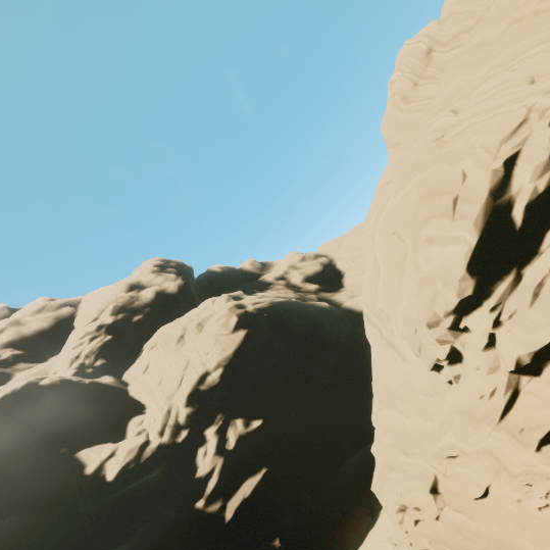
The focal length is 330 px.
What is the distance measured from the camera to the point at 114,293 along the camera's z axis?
75878 mm

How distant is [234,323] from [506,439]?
42.5 metres

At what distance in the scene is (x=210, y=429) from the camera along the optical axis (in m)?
45.8

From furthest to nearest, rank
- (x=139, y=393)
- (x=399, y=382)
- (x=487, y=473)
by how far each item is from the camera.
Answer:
(x=139, y=393) → (x=399, y=382) → (x=487, y=473)

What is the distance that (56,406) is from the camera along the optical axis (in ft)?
175

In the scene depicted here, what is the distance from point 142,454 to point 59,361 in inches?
1226

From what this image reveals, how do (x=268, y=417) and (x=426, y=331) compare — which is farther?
(x=268, y=417)

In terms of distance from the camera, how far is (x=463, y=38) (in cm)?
2593

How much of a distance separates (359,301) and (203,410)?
4011 cm

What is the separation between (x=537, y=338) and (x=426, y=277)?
5445mm

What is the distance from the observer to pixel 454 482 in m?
18.0

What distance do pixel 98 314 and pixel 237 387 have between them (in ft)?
124

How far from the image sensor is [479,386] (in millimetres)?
16774

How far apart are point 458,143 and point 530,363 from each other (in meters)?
11.4

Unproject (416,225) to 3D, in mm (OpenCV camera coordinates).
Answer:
(7712, -2672, 17469)

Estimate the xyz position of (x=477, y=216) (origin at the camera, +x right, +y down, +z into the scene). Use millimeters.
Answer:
(9308, -2644, 14714)

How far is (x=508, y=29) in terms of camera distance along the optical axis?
818 inches

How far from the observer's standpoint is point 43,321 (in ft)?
245

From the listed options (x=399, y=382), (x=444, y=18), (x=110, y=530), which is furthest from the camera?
(x=110, y=530)

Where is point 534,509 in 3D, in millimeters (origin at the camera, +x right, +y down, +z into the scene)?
(12071, 10940, 14303)

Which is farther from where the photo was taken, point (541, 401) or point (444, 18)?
point (444, 18)

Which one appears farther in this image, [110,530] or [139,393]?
[139,393]

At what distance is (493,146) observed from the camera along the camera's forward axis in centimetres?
1479
